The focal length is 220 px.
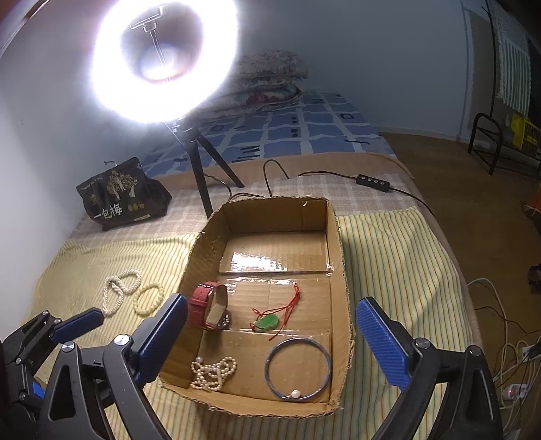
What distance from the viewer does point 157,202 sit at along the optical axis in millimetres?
431

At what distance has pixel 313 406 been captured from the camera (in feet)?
0.478

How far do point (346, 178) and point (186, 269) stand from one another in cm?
35.8

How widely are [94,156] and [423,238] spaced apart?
1005 mm

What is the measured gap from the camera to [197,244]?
27.5 cm

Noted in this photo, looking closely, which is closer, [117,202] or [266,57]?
[117,202]

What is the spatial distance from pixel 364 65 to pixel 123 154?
1587 millimetres

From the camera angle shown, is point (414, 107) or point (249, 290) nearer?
point (249, 290)

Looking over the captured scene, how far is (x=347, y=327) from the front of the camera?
0.167m

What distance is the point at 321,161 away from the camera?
50.5 cm

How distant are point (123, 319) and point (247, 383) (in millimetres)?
227

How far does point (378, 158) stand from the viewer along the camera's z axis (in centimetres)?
49.6

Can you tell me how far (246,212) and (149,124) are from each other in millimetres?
957

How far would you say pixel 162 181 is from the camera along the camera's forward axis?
0.585 meters

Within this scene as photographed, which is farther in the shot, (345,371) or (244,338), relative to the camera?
(244,338)

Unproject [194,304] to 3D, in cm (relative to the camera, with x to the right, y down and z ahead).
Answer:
(-8.1, 9.0, 20.9)

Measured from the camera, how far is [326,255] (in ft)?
0.957

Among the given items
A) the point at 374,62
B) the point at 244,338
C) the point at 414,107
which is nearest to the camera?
the point at 244,338

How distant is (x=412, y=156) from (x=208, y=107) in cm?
126.8

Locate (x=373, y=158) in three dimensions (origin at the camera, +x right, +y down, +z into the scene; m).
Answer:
(0.264, -0.161, 0.496)

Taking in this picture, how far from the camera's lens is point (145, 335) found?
0.071 m

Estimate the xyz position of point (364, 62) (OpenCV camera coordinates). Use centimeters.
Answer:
(66.3, -113.1, 113.5)

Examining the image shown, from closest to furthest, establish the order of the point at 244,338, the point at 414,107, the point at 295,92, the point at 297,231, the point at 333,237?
the point at 244,338 < the point at 333,237 < the point at 297,231 < the point at 295,92 < the point at 414,107
